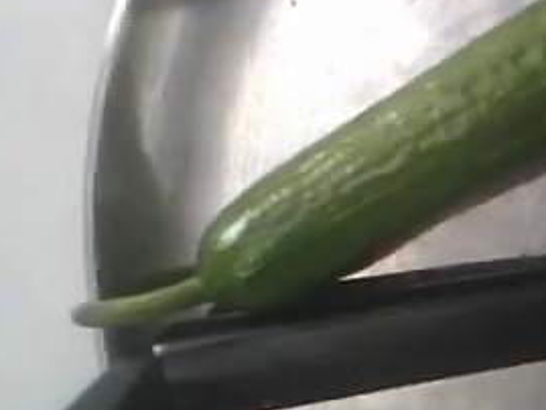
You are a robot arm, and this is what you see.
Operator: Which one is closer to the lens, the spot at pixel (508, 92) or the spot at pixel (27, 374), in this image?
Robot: spot at pixel (508, 92)
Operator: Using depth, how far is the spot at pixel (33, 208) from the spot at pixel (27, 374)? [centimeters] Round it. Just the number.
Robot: 4
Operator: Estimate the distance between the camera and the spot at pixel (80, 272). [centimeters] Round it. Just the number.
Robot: 26
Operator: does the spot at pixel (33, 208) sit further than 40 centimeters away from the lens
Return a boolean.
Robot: False
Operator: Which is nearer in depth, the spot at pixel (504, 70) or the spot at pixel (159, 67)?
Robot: spot at pixel (504, 70)
